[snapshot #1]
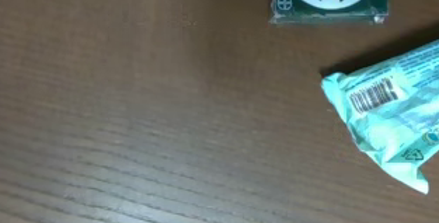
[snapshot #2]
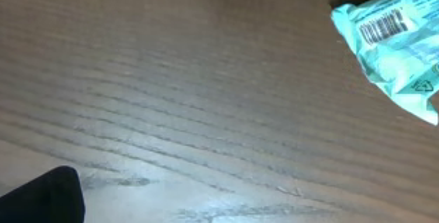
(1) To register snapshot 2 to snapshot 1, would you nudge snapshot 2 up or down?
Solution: Down.
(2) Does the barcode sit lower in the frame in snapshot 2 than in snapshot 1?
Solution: No.
